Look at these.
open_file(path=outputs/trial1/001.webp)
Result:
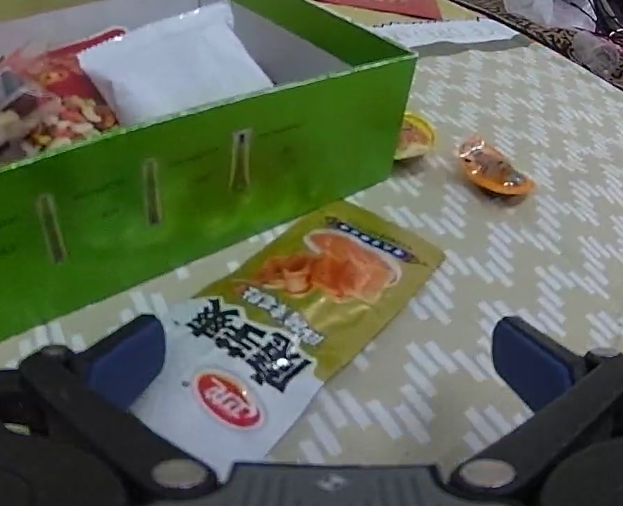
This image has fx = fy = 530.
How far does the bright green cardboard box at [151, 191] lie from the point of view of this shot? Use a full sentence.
The distance between the lens and the bright green cardboard box at [151, 191] is 17.0 cm.
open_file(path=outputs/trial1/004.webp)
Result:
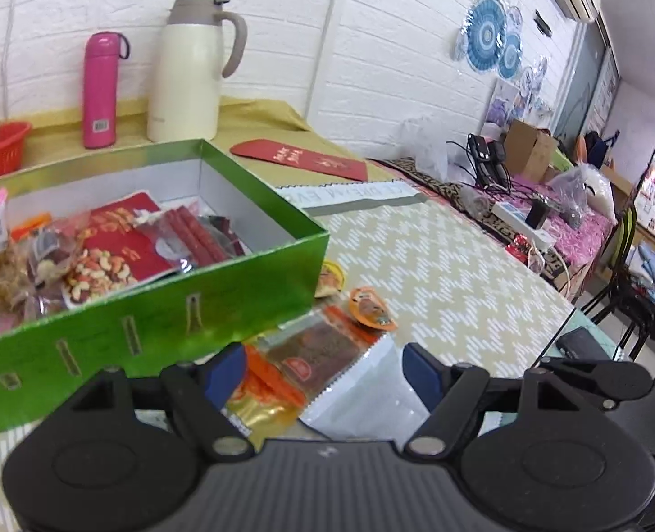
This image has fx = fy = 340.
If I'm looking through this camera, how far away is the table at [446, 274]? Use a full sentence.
The range from the camera to the table at [446, 274] is 33.9 cm.
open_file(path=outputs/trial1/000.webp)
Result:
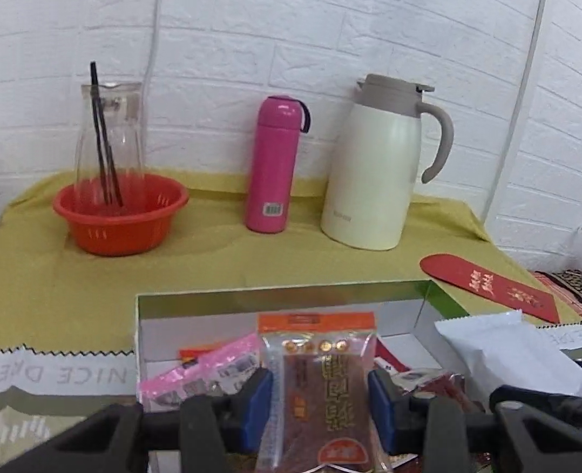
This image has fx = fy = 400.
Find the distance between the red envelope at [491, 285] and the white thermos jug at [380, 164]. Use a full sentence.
A string stretched from the red envelope at [491, 285] to the white thermos jug at [380, 164] would measure 24.5 cm.
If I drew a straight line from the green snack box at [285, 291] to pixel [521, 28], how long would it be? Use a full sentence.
The direct distance between the green snack box at [285, 291] and pixel [521, 28] works out to 70.1 cm.
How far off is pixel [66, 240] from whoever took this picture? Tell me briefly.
Pixel [66, 240] appears at a camera distance of 48.6 cm.
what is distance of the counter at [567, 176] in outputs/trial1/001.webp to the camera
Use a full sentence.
Measured from the camera, the counter at [567, 176] in outputs/trial1/001.webp is 29.2 cm away.
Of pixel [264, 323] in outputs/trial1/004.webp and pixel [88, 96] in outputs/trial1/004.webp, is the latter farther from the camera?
yep
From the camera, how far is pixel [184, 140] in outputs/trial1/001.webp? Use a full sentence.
The distance from the camera to pixel [184, 140] in outputs/trial1/001.webp is 16.6 cm.
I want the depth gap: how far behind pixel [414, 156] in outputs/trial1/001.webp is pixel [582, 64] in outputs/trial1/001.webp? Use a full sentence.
Pixel [582, 64] in outputs/trial1/001.webp sits deeper in the scene than pixel [414, 156] in outputs/trial1/001.webp, by 44.7 cm.
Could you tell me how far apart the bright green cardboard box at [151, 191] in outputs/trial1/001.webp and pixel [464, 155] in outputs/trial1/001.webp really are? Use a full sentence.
The straight-line distance between the bright green cardboard box at [151, 191] in outputs/trial1/001.webp and pixel [464, 155] in outputs/trial1/001.webp is 16.9 cm.
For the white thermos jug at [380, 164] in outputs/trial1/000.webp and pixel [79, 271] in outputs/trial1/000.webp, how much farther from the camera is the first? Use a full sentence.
The offset in depth of the white thermos jug at [380, 164] in outputs/trial1/000.webp relative to pixel [79, 271] in outputs/trial1/000.webp is 13.2 cm.
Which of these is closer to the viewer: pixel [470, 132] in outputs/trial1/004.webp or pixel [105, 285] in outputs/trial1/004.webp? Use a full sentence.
Of pixel [470, 132] in outputs/trial1/004.webp and pixel [105, 285] in outputs/trial1/004.webp, nearest the camera position is pixel [105, 285] in outputs/trial1/004.webp.
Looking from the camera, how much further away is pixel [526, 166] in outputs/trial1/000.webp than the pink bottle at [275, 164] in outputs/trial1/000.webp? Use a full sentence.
Pixel [526, 166] in outputs/trial1/000.webp is farther from the camera than the pink bottle at [275, 164] in outputs/trial1/000.webp by 18.9 cm.
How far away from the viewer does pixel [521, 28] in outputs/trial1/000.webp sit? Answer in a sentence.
The distance from the camera to pixel [521, 28] in outputs/trial1/000.webp comes out to 61.5 cm.
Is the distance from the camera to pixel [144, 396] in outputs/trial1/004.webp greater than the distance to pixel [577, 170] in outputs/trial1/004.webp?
nope
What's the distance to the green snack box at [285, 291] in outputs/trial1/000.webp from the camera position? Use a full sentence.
The image puts the green snack box at [285, 291] in outputs/trial1/000.webp at a depth of 32.9 cm.
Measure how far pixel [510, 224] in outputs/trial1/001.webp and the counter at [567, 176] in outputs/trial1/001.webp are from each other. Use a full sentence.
In the real scene, pixel [510, 224] in outputs/trial1/001.webp and the counter at [567, 176] in outputs/trial1/001.webp are separated by 7.6 cm, point to point.
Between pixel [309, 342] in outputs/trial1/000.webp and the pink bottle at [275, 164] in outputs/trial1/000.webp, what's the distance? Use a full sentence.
A straight line from pixel [309, 342] in outputs/trial1/000.webp to the pink bottle at [275, 164] in outputs/trial1/000.webp would be 43.2 cm long.
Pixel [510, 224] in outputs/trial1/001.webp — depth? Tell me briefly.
Pixel [510, 224] in outputs/trial1/001.webp sits 25.1 cm from the camera.
